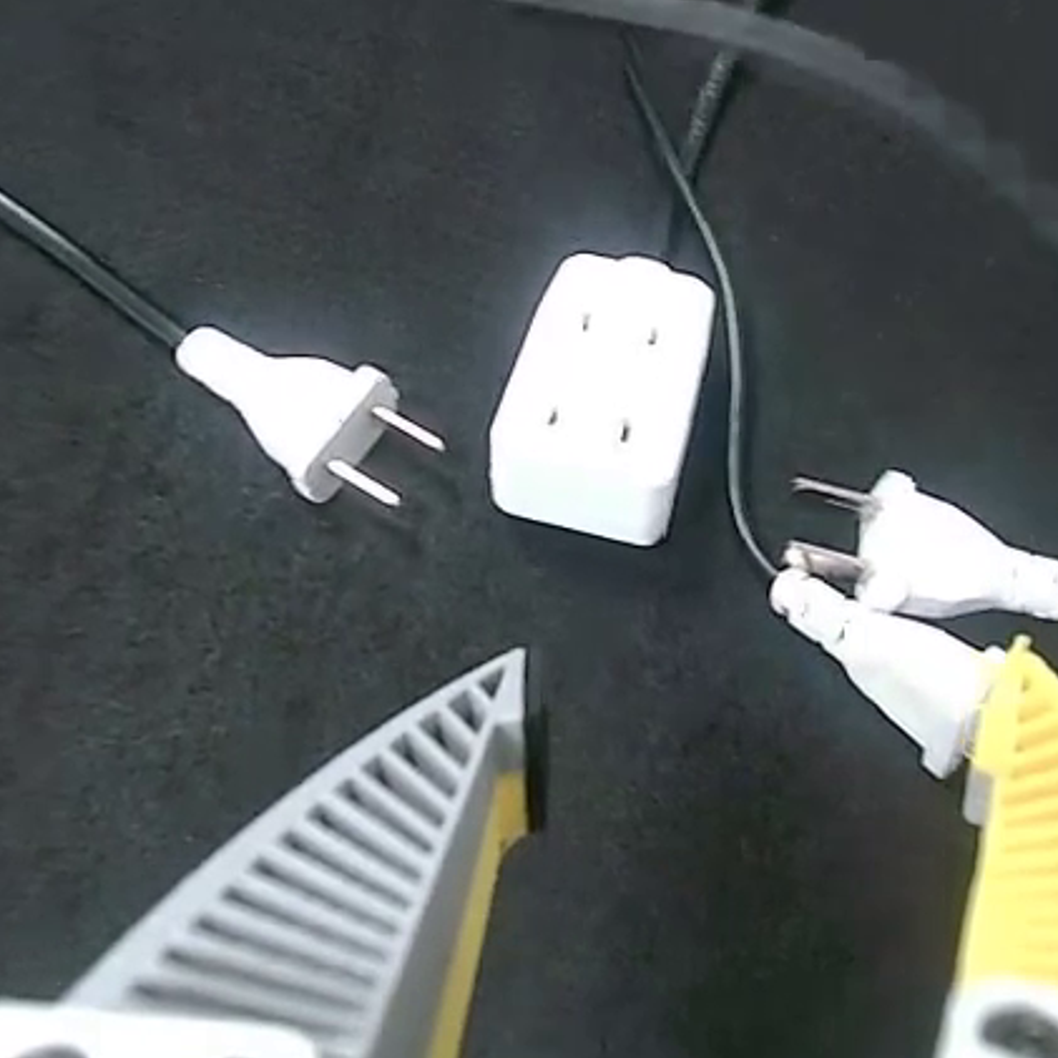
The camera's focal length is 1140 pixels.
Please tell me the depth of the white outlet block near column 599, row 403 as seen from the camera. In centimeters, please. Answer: 19 cm
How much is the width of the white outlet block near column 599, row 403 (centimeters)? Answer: 3 cm
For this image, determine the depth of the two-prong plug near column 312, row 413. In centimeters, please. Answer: 19 cm
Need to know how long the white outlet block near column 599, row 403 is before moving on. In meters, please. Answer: 0.05 m
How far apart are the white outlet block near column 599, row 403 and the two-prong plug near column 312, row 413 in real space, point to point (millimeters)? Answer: 49 mm
